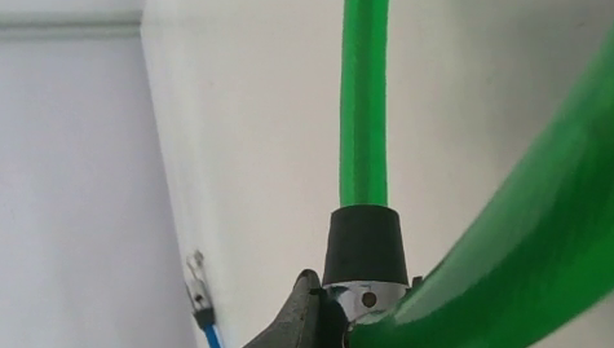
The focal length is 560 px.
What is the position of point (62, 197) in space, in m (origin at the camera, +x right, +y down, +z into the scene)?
(-0.379, 0.039, 0.925)

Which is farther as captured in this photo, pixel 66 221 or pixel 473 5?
pixel 66 221

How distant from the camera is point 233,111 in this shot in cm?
43.6

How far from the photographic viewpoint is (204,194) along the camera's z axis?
60.7 cm

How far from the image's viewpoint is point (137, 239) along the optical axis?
0.96 m

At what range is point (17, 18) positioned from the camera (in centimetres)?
88.1

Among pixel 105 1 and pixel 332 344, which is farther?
pixel 105 1

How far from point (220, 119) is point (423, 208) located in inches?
12.30

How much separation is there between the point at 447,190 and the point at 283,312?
84mm

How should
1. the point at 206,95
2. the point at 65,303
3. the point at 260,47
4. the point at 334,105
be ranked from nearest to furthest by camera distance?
the point at 334,105 → the point at 260,47 → the point at 206,95 → the point at 65,303

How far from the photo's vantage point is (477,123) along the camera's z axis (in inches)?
6.24

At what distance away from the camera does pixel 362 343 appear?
10.5 cm

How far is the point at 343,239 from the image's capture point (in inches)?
5.12

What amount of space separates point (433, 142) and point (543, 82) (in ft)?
0.17

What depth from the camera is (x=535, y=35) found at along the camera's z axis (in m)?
0.13

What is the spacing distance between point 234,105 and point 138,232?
23.43 inches

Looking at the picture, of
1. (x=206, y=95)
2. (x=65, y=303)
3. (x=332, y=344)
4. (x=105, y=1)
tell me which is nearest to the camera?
(x=332, y=344)

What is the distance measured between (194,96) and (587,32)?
48.5 centimetres

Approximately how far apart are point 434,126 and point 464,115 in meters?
0.02

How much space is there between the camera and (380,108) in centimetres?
14.3

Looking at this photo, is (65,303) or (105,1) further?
(65,303)

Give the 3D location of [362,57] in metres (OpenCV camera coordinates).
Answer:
(0.015, -0.029, 0.145)

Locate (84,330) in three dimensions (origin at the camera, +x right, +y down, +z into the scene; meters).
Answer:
(-0.354, 0.253, 0.923)
